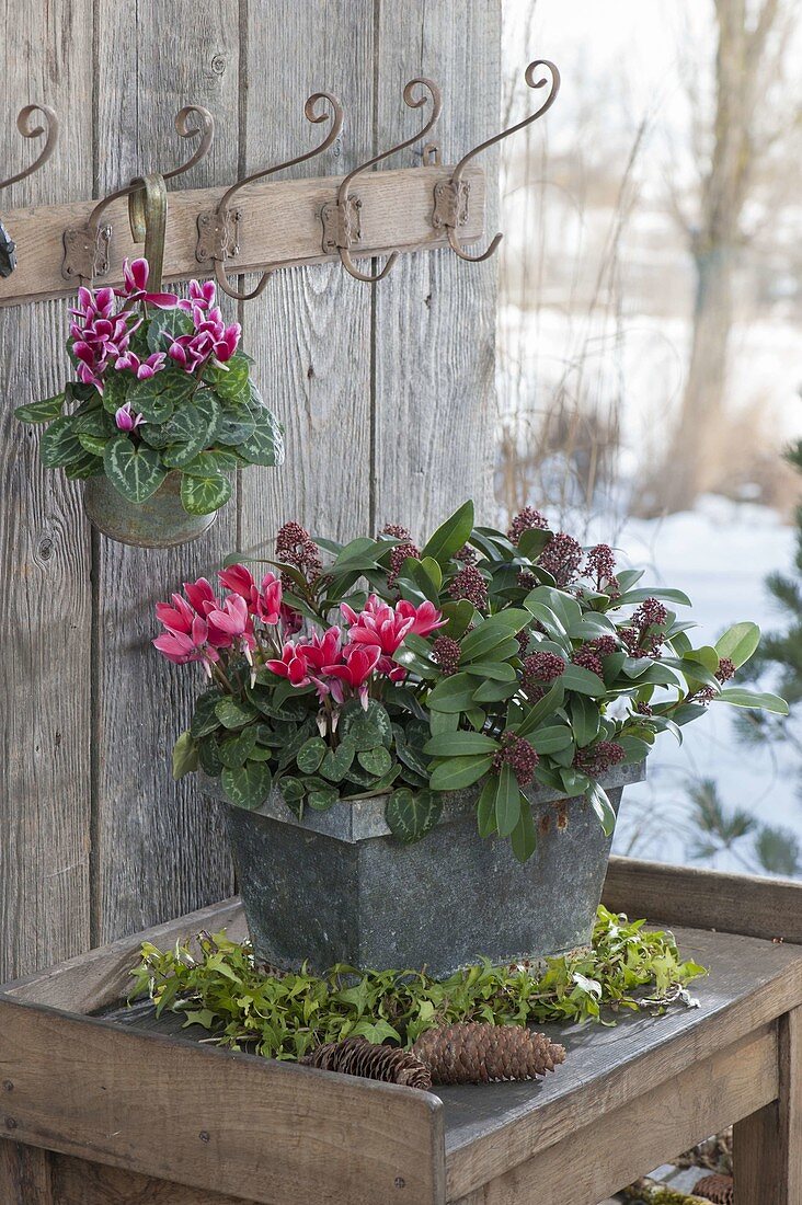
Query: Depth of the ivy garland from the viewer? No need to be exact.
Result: 168cm
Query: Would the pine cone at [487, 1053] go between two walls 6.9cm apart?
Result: yes
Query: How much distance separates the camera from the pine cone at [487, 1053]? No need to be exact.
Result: 158cm
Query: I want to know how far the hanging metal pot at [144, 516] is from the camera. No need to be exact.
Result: 167cm
